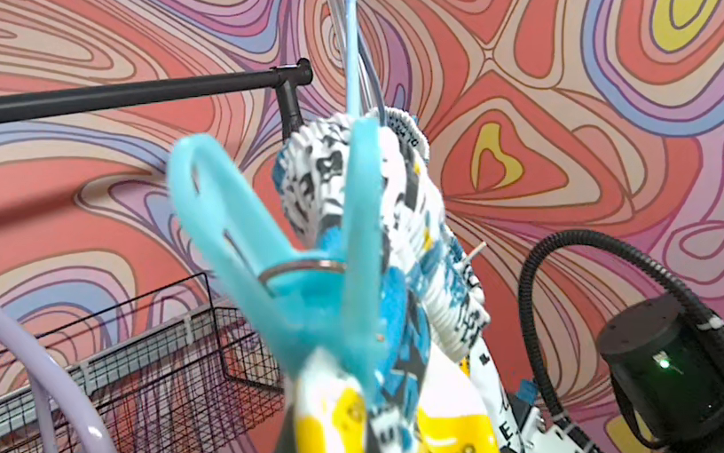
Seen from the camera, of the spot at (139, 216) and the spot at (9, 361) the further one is the spot at (139, 216).
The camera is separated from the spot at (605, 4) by 779 mm.
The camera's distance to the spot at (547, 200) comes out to 908 mm.
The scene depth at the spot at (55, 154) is 689 mm.
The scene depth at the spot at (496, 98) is 915 mm.
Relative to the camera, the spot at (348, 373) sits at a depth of 89 mm.
